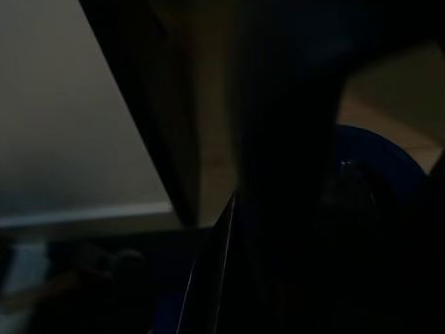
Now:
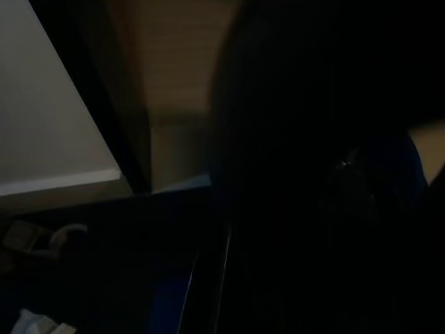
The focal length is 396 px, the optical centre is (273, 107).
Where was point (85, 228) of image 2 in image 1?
[138, 255]
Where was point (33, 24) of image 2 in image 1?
[113, 79]
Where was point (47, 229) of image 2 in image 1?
[107, 253]
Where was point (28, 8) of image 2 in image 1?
[111, 67]
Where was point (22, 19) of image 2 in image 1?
[106, 75]
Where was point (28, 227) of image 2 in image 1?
[93, 250]
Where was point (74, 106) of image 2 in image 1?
[137, 144]
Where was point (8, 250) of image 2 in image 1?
[75, 268]
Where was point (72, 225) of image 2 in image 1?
[128, 251]
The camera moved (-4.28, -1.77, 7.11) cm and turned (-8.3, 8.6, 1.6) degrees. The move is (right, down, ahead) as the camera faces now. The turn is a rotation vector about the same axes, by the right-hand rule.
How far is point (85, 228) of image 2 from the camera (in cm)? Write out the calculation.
Match in image 1: (138, 255)
Lens distortion: small
Without the rotation = (138, 255) rotated by (8.3, -8.6, -1.6) degrees = (79, 204)
Shift in y = 204 − 228 = -24 px
Pixels from centre = 204 − 107 = 97 px
Depth = (focal length × move down − pixels from centre × move ahead) / shift = (396 × (-1.77) − 97 × 7.11) / (-24) = (-700.92 − 689.67) / (-24) = -1390.59 / (-24) = 57.9 cm
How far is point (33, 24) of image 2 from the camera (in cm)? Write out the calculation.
Match in image 1: (113, 79)
Lens distortion: small
Without the rotation = (113, 79) rotated by (8.3, -8.6, -1.6) degrees = (33, 22)
Shift in y = 22 − 24 = -2 px, too small to triangulate
Depth by eye ≈ 34.8 cm
